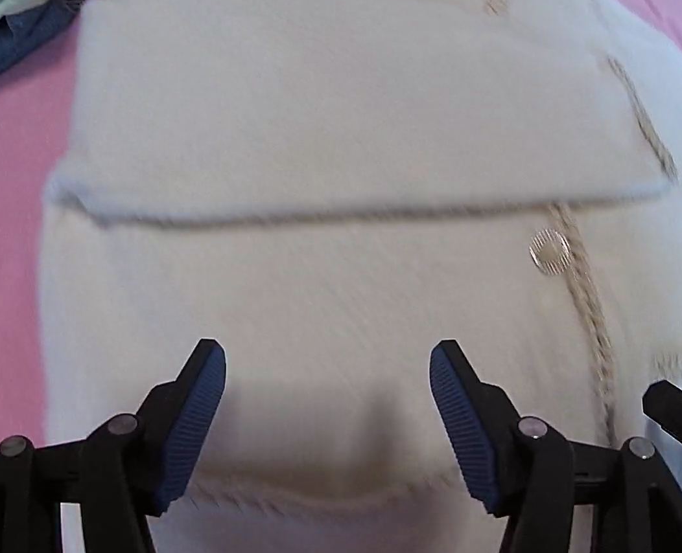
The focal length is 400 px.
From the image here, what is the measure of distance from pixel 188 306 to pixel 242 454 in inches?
3.07

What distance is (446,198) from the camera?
21.8 centimetres

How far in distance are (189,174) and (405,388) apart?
0.160 metres

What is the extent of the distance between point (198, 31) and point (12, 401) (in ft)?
0.894

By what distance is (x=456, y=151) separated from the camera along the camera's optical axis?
227 millimetres

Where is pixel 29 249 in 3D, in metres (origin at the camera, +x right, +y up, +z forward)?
(-0.186, 0.012, 0.187)

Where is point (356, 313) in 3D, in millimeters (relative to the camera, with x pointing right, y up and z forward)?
(8, -18, 197)

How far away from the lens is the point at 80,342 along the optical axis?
17.8 centimetres

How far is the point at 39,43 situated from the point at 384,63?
284mm

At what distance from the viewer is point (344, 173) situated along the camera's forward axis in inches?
8.44

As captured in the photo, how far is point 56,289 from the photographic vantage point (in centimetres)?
18.4

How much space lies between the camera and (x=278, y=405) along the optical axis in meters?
0.182

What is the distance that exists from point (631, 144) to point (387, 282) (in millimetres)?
249

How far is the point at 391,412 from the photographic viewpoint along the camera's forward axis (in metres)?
0.186

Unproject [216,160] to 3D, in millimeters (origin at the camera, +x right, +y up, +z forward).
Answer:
(-69, 63, 207)

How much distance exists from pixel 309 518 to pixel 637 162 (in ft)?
1.108

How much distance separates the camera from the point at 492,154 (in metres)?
0.230

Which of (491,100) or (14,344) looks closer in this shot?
(14,344)

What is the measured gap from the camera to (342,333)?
0.194 m
